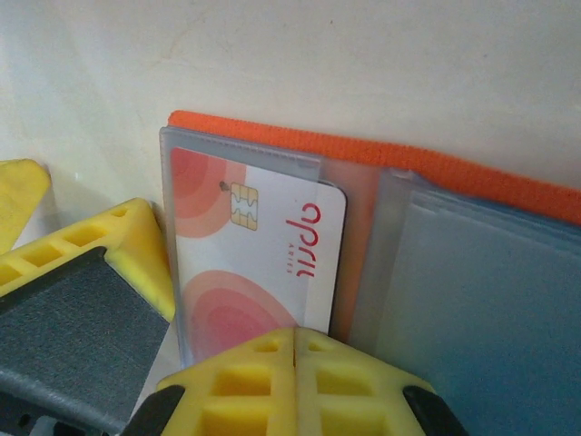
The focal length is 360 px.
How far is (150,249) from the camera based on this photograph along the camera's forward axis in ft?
0.367

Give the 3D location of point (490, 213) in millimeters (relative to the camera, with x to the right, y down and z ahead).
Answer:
(34, -1, 60)

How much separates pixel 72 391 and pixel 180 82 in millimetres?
87

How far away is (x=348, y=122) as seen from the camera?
77mm

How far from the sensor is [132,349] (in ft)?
0.339

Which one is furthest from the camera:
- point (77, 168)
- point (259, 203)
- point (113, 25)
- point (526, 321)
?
point (77, 168)

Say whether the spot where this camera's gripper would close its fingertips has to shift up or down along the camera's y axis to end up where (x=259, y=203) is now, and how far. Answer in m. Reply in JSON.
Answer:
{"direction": "up", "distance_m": 0.037}

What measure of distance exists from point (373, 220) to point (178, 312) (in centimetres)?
8.1

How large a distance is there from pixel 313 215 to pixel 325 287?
0.057ft

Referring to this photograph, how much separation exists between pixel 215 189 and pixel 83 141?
8.6 cm

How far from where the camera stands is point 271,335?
0.279 feet

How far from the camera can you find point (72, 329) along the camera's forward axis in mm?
86

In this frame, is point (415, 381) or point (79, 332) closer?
point (415, 381)

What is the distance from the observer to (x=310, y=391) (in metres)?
0.062

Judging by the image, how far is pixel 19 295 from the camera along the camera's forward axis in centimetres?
7.8

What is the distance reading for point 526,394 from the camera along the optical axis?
0.064 meters

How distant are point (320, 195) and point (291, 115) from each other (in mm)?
21

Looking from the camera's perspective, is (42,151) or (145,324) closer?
(145,324)

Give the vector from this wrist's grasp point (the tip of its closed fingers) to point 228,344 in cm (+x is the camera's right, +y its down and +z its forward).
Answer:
(-2.0, 0.6, 1.7)

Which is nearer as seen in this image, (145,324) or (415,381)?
(415,381)

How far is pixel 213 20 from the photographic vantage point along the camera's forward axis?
0.294ft

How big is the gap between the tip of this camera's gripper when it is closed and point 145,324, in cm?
4.6

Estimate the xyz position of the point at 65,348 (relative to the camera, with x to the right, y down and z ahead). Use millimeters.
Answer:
(-54, 32, 86)

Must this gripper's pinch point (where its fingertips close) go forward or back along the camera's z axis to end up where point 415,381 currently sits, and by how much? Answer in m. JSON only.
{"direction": "back", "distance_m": 0.028}

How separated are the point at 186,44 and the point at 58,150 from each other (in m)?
0.102

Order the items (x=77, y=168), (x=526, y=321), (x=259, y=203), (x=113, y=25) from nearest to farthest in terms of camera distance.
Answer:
1. (x=526, y=321)
2. (x=259, y=203)
3. (x=113, y=25)
4. (x=77, y=168)

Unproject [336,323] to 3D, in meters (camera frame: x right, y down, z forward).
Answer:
(0.011, 0.025, 0.086)
